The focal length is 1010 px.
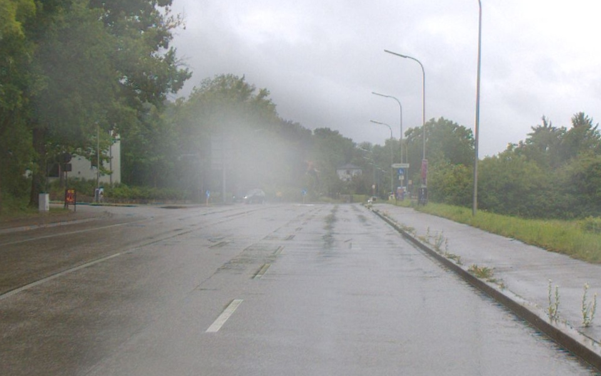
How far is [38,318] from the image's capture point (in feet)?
37.2

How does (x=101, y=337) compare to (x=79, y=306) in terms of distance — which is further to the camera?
(x=79, y=306)

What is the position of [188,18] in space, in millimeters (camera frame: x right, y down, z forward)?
(-6288, -9062, 57029)

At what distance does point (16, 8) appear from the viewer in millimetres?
24601

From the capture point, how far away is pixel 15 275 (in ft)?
55.8

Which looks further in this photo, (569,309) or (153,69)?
(153,69)

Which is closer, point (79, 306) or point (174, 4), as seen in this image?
point (79, 306)

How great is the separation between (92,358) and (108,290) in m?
5.88

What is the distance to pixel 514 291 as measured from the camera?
13.6 meters

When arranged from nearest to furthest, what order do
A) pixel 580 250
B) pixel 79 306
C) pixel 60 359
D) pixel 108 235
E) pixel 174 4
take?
pixel 60 359, pixel 79 306, pixel 580 250, pixel 108 235, pixel 174 4

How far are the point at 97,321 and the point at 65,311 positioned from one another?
1.12 metres

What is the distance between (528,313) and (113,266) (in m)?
9.15

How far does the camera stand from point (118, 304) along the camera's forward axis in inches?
504

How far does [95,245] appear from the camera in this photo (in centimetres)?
2439

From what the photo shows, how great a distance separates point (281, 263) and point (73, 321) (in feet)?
27.8

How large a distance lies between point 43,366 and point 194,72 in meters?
52.3

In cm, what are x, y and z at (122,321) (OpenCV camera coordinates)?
(-196, 141, 1133)

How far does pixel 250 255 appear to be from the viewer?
21001mm

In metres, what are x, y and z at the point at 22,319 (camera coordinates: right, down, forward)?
(-3.05, 1.38, 11.36)

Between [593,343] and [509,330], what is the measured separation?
0.91m

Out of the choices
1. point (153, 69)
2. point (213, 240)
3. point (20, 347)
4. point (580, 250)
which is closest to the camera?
point (20, 347)

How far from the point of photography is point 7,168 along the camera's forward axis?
55184mm

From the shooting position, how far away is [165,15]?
56.4 metres
